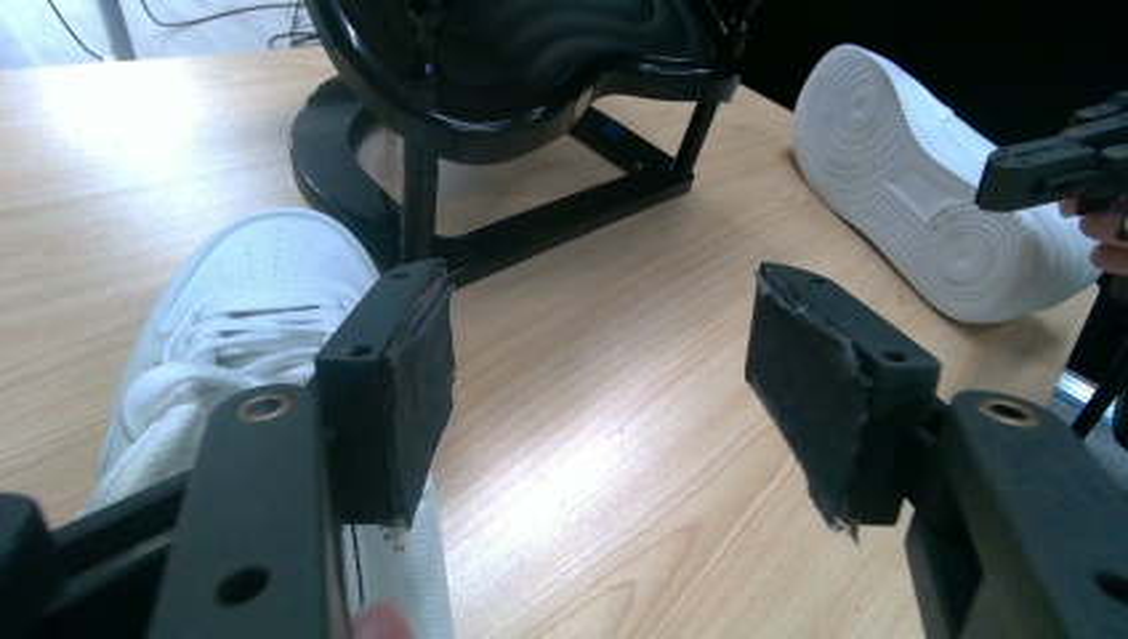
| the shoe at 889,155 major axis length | 264 mm. |
